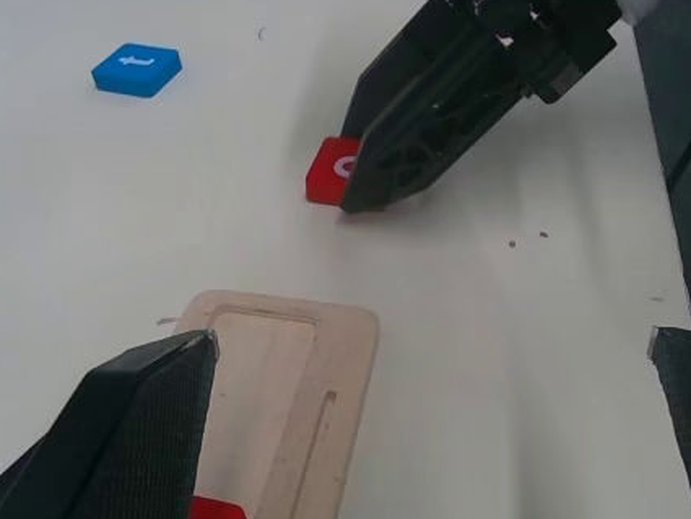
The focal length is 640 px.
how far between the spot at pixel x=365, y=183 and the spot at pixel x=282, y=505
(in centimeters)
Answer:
11 cm
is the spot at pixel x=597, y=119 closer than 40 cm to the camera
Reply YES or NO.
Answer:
YES
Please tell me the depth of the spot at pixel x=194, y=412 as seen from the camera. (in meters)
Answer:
0.10 m
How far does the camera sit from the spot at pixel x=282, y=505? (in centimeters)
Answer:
15 cm
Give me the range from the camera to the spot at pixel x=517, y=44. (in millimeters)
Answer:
188 mm
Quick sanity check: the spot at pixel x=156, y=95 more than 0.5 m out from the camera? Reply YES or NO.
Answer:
NO
